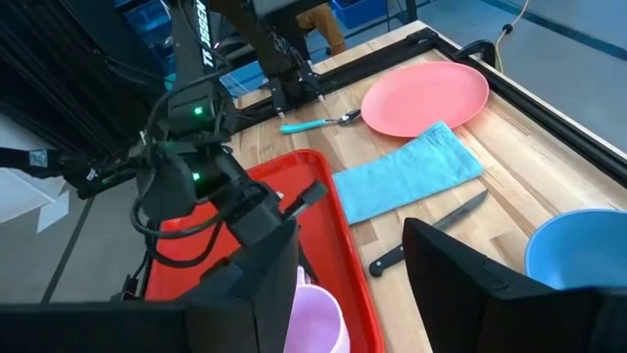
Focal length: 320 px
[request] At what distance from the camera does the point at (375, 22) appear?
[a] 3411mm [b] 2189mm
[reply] [a] 3411mm
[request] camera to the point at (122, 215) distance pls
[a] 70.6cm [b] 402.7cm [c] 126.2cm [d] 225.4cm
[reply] [d] 225.4cm
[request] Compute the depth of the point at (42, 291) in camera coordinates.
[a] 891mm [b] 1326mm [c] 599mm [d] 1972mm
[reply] [d] 1972mm
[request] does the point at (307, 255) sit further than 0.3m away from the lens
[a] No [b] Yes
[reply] [b] Yes
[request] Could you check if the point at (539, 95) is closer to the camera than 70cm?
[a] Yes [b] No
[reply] [b] No
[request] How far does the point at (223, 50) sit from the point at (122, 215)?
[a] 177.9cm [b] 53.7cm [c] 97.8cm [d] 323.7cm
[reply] [a] 177.9cm
